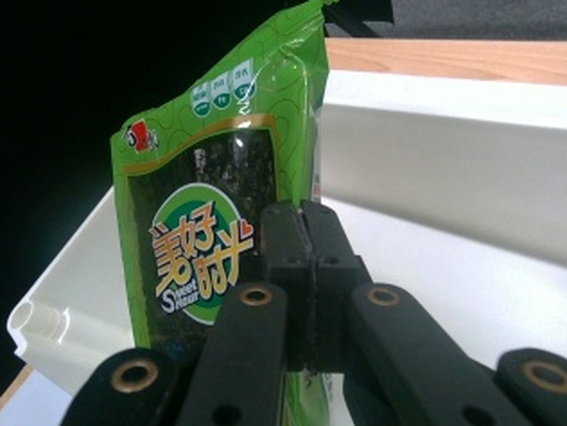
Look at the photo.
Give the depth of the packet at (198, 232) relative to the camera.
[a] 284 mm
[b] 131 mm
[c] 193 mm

b

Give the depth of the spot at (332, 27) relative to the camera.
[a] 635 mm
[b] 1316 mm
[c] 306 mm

b

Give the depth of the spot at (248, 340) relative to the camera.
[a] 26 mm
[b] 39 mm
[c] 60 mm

c

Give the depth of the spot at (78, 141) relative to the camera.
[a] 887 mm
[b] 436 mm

a

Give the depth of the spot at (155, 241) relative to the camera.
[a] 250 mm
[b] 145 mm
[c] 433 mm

b

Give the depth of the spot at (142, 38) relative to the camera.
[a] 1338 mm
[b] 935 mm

b

